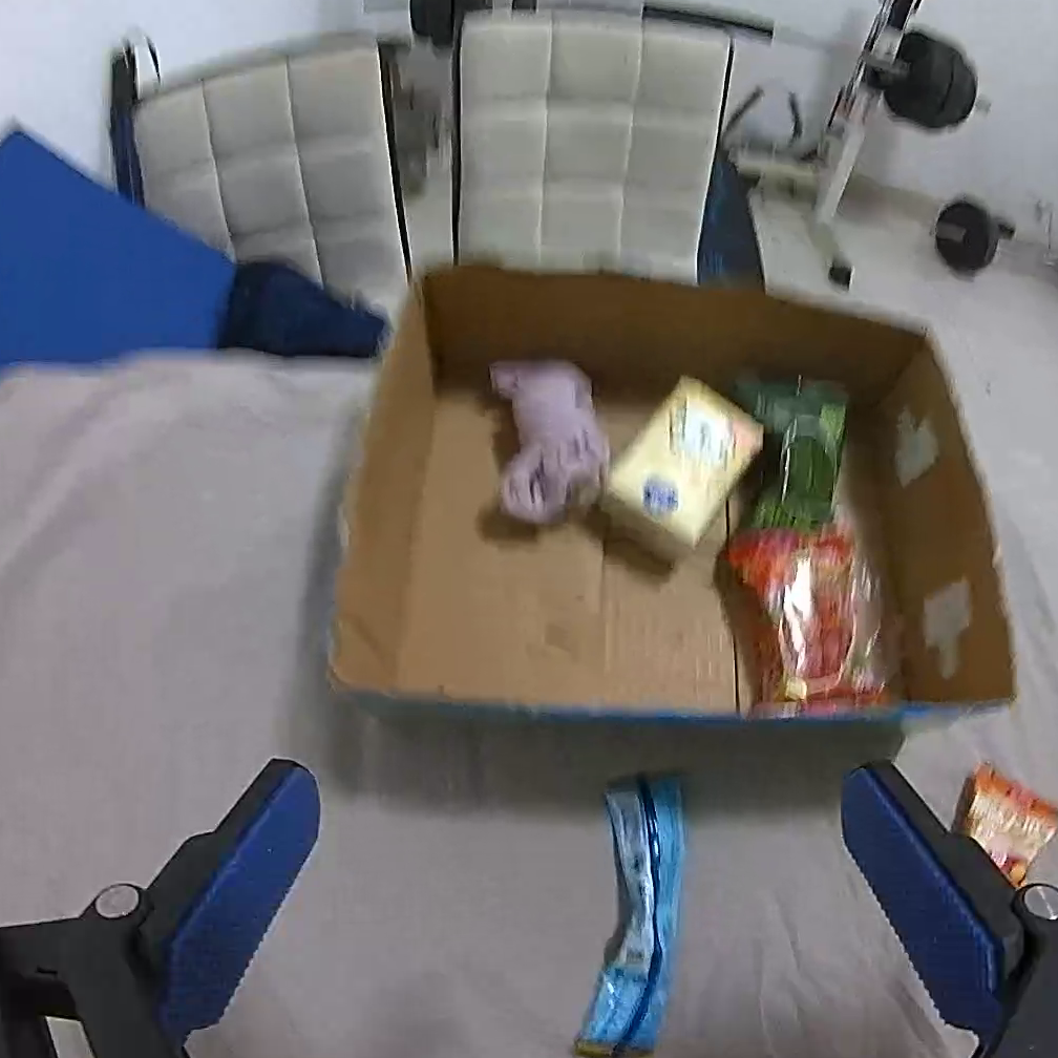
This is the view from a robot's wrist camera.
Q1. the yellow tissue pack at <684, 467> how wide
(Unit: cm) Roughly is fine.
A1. about 8 centimetres

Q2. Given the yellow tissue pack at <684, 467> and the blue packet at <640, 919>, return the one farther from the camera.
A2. the yellow tissue pack

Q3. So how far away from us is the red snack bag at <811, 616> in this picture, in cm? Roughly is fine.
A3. about 38 centimetres

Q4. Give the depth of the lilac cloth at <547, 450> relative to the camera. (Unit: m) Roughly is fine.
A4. about 0.43 metres

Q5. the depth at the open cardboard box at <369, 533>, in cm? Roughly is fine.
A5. about 34 centimetres

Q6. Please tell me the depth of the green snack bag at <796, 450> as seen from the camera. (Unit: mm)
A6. about 409 millimetres

